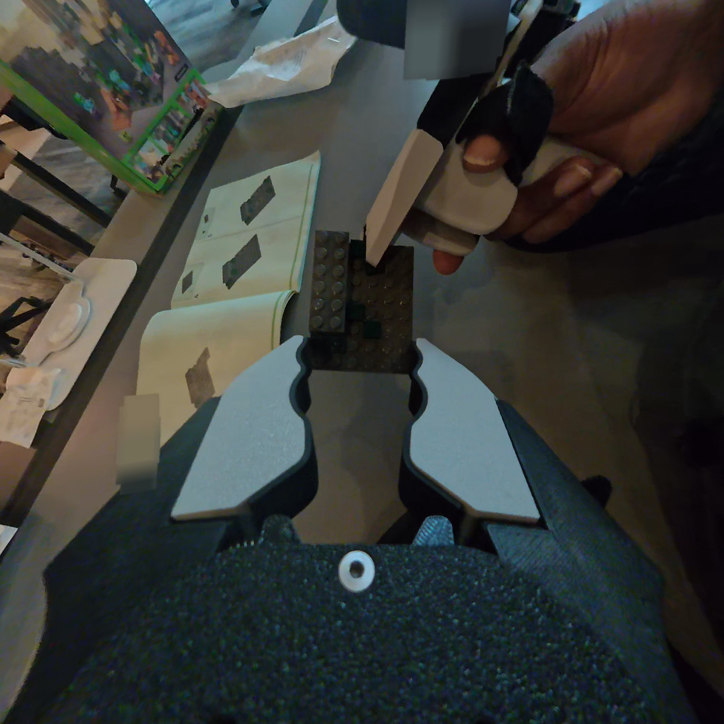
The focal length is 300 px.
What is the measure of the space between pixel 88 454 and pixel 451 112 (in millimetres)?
450

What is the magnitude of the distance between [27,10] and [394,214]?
21.25 inches

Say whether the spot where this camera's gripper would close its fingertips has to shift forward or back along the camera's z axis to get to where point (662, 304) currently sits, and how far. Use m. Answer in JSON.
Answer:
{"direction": "forward", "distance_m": 0.054}

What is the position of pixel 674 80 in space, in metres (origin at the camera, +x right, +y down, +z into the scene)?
(0.139, -0.125, 0.135)

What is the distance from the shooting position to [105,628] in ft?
0.149

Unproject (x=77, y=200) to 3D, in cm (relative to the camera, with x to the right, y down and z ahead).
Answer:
(-142.9, -81.2, 152.6)

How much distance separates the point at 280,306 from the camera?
28.3 cm

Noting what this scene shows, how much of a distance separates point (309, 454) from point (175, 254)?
17.74 inches

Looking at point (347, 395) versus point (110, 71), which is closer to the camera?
point (347, 395)

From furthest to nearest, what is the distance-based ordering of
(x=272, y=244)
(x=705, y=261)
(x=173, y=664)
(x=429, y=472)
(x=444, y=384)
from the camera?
(x=272, y=244) > (x=705, y=261) > (x=444, y=384) > (x=429, y=472) > (x=173, y=664)

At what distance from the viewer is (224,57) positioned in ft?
8.028

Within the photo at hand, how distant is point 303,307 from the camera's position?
0.304m

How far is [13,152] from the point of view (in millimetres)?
1140

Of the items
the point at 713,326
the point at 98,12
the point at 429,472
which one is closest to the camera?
the point at 429,472

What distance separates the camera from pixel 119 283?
1.416 feet

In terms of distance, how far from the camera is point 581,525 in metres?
0.060

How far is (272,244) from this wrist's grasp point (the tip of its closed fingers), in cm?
25.8

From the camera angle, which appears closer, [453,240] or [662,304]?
[453,240]

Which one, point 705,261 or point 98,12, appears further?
point 98,12

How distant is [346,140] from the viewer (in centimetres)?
37.0

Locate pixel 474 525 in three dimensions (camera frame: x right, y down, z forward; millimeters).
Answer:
(23, 34, 62)

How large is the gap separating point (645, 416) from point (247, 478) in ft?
0.741

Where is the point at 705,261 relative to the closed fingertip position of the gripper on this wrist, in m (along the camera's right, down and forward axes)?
(0.225, -0.056, 0.054)

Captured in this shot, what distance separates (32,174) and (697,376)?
2232 mm

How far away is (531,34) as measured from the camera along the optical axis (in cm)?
14.7

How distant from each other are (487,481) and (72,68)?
62.3 centimetres

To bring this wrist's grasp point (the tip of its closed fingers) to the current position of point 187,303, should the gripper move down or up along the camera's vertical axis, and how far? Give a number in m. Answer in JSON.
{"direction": "up", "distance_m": 0.060}
